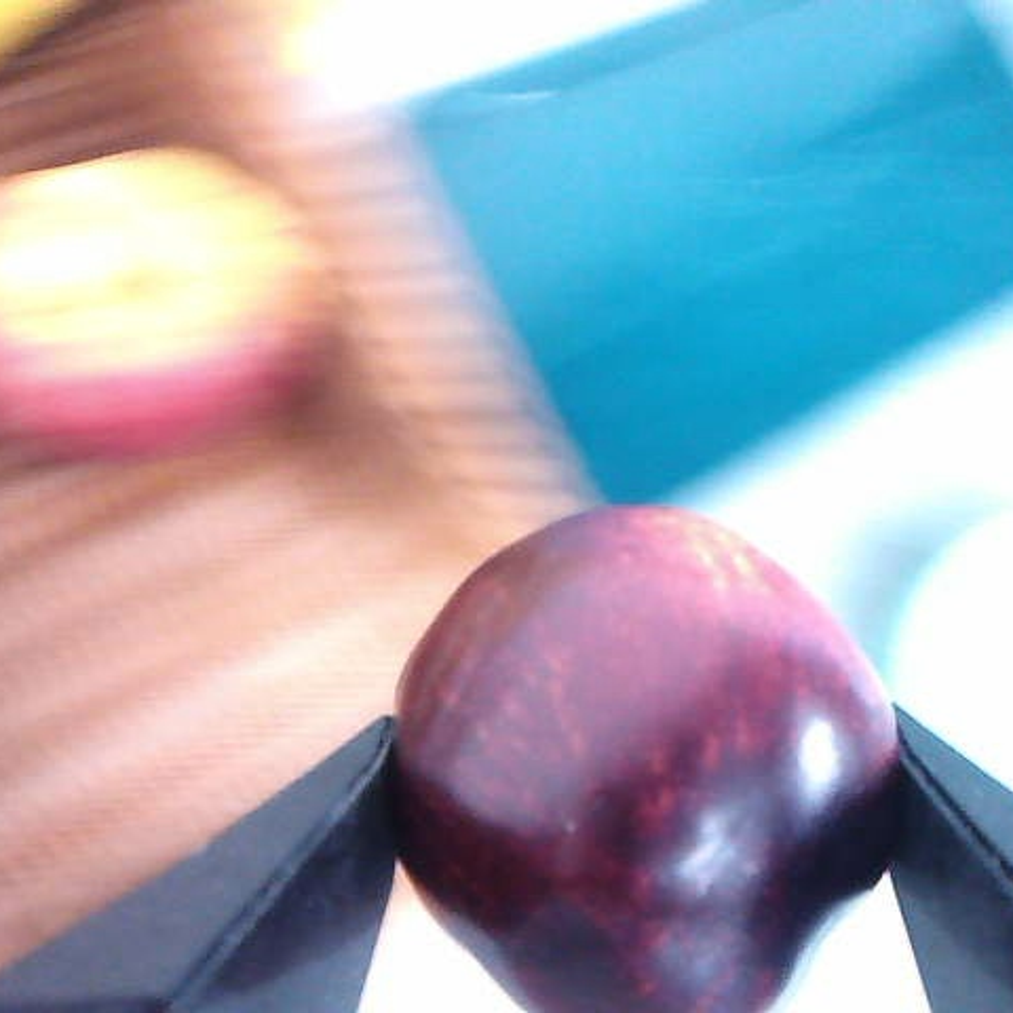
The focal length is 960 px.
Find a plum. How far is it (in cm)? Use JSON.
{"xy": [651, 762], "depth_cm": 10.1}
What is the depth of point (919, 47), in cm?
36.6
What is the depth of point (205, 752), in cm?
26.1
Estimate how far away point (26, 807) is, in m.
0.248
